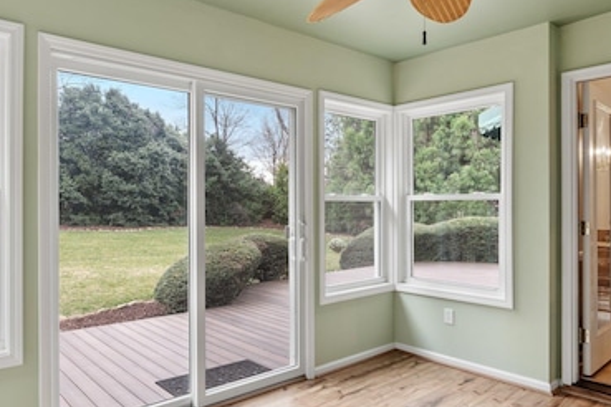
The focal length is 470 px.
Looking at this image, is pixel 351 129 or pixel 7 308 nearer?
pixel 7 308

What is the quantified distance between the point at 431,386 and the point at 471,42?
261cm

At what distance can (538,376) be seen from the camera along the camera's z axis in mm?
3526

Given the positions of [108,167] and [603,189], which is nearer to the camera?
[108,167]

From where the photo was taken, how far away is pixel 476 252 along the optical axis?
3940mm

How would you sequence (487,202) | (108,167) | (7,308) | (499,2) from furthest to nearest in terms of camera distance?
(487,202) → (499,2) → (108,167) → (7,308)

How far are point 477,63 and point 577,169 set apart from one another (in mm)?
1048

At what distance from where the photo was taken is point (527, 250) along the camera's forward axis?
3.61m

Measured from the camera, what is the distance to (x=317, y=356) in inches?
143

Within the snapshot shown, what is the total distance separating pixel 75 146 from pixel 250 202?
125 cm

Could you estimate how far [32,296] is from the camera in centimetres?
218

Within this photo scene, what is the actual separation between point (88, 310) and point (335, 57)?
263 cm

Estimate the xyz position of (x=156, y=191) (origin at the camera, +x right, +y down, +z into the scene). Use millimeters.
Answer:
(-916, -75, 2764)

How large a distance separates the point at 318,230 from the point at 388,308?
1.14 metres

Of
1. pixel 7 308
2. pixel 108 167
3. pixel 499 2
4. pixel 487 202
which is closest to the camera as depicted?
pixel 7 308

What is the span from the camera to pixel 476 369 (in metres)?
3.81

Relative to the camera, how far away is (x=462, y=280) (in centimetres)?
400

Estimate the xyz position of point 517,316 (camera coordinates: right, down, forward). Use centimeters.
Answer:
(150, 82, 365)

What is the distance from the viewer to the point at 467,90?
153 inches

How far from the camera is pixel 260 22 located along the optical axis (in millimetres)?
3273

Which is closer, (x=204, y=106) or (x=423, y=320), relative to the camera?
(x=204, y=106)

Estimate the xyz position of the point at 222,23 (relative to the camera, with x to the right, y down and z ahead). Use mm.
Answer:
(-557, -1175, 3037)

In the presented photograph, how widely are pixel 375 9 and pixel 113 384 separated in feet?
9.31
